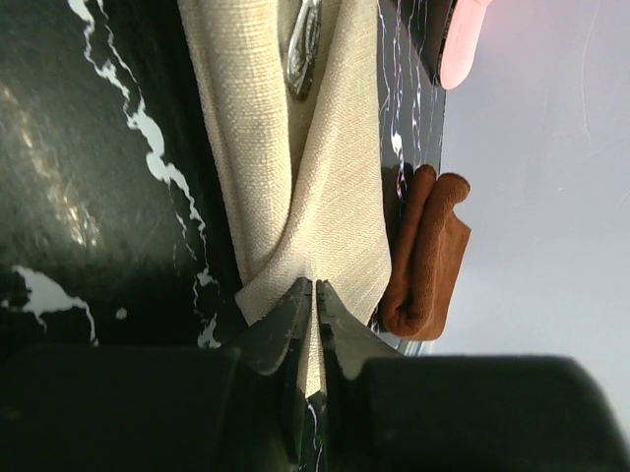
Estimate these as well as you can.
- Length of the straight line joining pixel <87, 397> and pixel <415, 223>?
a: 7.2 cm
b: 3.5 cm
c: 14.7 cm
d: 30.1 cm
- d
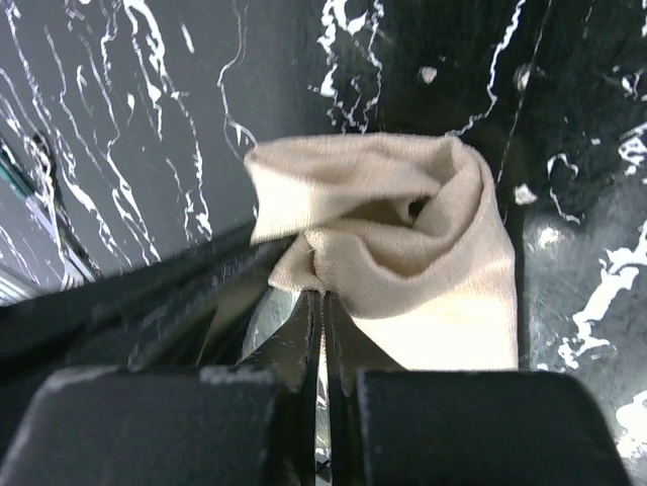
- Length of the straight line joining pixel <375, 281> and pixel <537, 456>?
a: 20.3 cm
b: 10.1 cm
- b
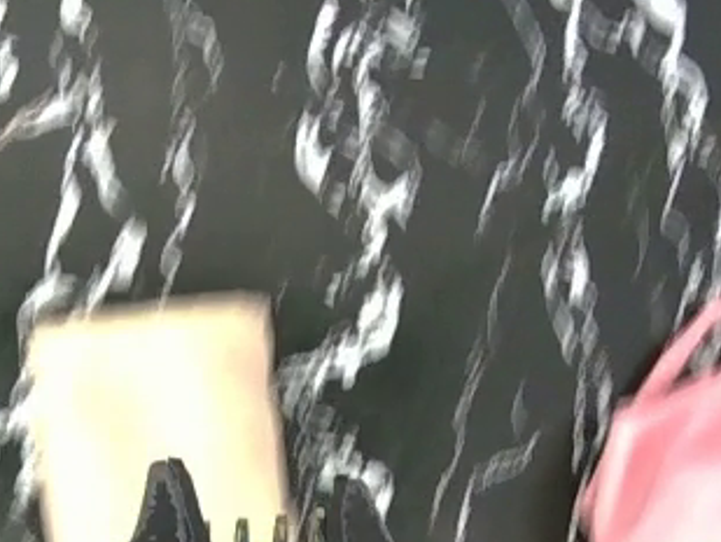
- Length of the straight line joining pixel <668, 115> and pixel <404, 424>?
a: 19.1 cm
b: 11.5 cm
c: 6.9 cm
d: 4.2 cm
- a
